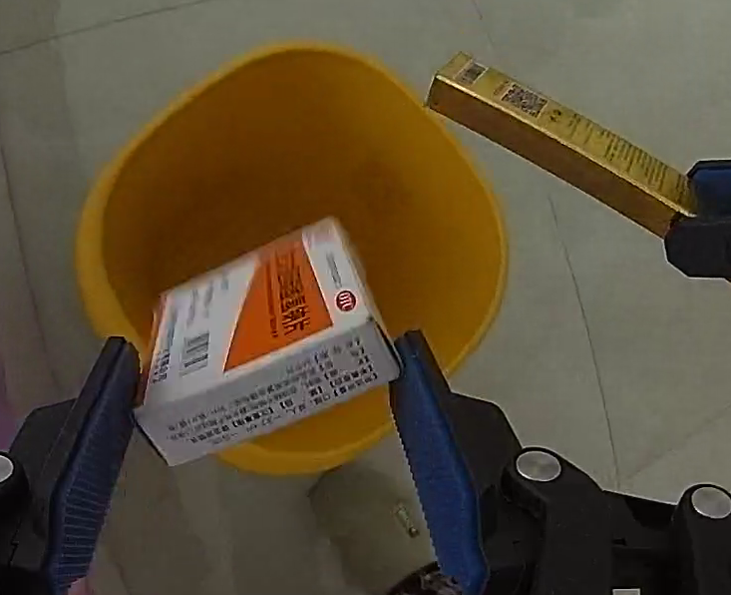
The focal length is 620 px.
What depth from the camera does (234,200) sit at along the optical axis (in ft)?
1.69

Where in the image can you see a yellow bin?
(171, 178)

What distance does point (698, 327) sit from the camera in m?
0.86

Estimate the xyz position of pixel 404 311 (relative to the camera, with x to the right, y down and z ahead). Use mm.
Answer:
(30, 11, 473)

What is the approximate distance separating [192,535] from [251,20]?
628mm

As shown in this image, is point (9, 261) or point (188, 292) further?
point (9, 261)

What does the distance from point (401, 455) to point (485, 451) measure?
650 mm

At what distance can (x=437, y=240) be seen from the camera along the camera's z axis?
1.391ft

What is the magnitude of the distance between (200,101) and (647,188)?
0.25 meters

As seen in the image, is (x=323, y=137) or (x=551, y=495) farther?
(x=323, y=137)

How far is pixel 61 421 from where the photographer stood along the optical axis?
0.09 metres

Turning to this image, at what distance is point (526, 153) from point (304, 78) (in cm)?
23.5

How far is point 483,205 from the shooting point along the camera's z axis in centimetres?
35.7

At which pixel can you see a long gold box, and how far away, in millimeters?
[559,138], 154 millimeters

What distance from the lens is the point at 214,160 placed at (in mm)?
447

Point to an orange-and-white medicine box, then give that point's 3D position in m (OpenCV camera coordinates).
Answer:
(270, 337), at (-0.018, 0.008, 0.115)

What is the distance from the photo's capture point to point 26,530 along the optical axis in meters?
0.07

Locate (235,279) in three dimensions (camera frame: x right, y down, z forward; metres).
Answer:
(-0.030, -0.004, 0.138)

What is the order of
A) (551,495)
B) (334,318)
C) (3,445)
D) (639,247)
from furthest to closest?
1. (639,247)
2. (3,445)
3. (334,318)
4. (551,495)

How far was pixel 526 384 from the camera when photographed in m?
0.77
